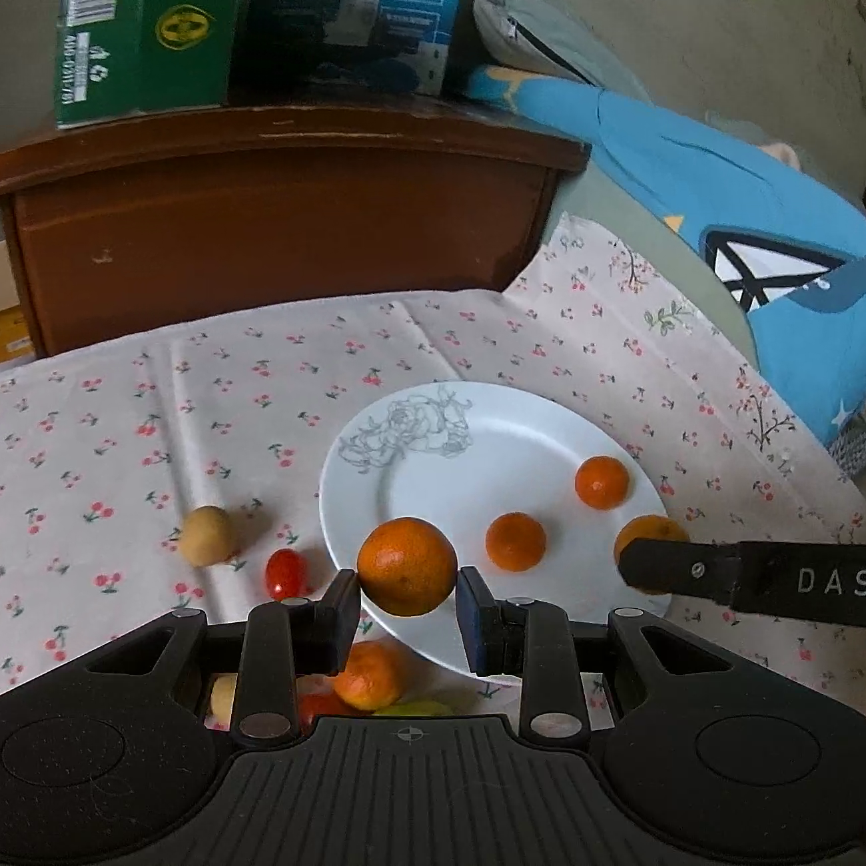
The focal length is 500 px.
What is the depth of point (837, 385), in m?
0.233
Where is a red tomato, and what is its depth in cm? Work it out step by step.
Position in the image: (284, 572)
Opposite edges: (264, 577), (307, 571)
Size in the image = sqrt((307 - 264)^2 + (577 - 571)^2) = 43 px
Actual size ≈ 1.9 cm
Distance from the camera = focal length * actual size / size in the image = 500 * 1.9 / 43 = 22.1 cm
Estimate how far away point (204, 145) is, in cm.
24.3
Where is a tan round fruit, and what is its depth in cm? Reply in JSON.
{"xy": [206, 535], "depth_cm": 21.0}
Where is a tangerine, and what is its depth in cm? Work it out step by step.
Position in the image: (407, 565)
Opposite edges: (372, 532), (442, 602)
Size in the image = sqrt((442 - 372)^2 + (602 - 532)^2) = 99 px
Actual size ≈ 2.9 cm
Distance from the camera = focal length * actual size / size in the image = 500 * 2.9 / 99 = 14.6 cm
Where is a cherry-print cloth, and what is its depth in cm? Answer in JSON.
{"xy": [78, 433], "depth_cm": 25.8}
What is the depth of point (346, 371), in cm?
33.5
